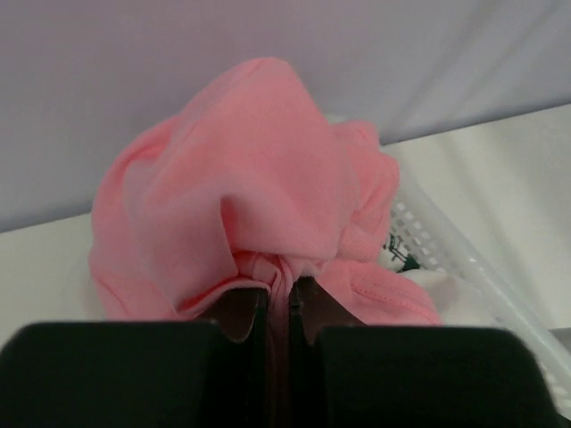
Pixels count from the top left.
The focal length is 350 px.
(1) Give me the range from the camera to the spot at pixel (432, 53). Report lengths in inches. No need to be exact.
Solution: 11 inches
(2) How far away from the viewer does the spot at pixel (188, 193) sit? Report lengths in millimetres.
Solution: 97 millimetres
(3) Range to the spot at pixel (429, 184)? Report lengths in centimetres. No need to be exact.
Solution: 40 centimetres
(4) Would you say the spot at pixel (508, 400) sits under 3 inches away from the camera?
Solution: yes
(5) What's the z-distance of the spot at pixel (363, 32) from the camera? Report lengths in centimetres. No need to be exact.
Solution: 24 centimetres
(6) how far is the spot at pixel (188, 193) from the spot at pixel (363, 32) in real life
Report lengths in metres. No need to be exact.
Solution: 0.20 metres
